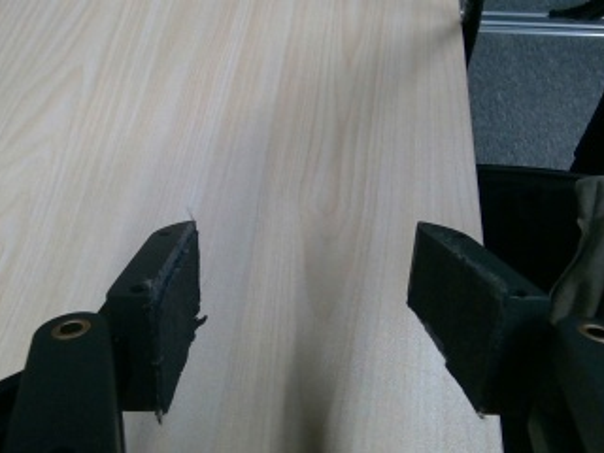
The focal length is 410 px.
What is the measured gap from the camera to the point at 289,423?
0.160m

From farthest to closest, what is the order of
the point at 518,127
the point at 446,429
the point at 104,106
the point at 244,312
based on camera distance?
the point at 518,127 > the point at 104,106 > the point at 244,312 > the point at 446,429

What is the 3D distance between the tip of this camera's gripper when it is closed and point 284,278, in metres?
0.076

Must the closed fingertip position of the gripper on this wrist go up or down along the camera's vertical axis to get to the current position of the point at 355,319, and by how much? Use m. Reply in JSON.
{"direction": "down", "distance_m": 0.033}

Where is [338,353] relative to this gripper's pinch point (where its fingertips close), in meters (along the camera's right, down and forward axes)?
(0.014, 0.045, 0.058)

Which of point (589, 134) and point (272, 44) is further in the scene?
point (589, 134)

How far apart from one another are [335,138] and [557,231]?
0.725 ft

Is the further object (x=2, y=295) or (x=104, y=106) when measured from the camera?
(x=104, y=106)

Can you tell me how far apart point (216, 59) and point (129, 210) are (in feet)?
0.371

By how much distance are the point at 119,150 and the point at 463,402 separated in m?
0.206

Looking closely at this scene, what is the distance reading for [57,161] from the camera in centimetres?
21.7

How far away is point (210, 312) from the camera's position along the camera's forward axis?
180 millimetres

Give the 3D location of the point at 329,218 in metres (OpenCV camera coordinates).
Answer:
(0.013, -0.004, 0.201)

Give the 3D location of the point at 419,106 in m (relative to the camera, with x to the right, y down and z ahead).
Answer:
(0.065, -0.066, 0.233)

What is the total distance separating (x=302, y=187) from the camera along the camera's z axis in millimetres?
209

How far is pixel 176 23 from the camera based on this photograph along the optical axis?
26.9 centimetres

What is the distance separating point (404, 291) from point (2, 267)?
192 millimetres

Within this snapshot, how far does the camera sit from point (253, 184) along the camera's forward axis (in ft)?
0.690

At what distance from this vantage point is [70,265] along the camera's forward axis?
19.0cm

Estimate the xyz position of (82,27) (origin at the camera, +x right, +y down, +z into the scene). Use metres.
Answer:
(-0.151, -0.137, 0.269)

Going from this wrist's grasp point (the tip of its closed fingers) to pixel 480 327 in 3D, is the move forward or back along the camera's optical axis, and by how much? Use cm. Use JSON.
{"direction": "back", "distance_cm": 3.6}

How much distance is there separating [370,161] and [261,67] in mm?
94

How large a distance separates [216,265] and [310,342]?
0.056 meters

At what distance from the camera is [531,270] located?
13.15 inches

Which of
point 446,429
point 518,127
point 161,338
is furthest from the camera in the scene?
point 518,127

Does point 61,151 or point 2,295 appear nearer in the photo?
point 2,295

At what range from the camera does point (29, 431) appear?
0.154 ft
